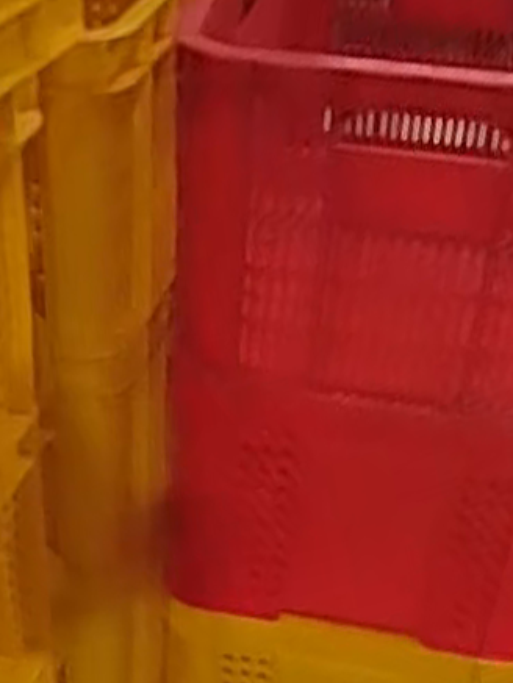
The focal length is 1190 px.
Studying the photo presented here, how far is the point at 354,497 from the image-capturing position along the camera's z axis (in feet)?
3.333

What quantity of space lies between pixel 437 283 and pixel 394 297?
3.1 centimetres

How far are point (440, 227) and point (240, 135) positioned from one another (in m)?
0.161

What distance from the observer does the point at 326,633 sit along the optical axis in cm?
105.2

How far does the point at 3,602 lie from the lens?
90.5 cm

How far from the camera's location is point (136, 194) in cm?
94.5

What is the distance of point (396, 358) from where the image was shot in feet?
2.974

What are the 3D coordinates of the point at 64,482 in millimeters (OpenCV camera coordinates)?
(-161, 117, 987)

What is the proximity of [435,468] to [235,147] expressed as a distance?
292 millimetres

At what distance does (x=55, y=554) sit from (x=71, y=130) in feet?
1.133

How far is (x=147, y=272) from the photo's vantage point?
1.021m

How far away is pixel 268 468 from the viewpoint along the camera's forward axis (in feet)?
3.391

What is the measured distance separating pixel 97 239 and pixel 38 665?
1.182 feet

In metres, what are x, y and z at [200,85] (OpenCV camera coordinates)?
(-0.040, -0.173, 0.857)

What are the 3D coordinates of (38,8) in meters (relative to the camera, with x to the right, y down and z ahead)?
(-0.122, -0.182, 0.693)

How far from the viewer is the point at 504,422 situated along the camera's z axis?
2.987 ft

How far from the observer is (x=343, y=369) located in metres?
0.925
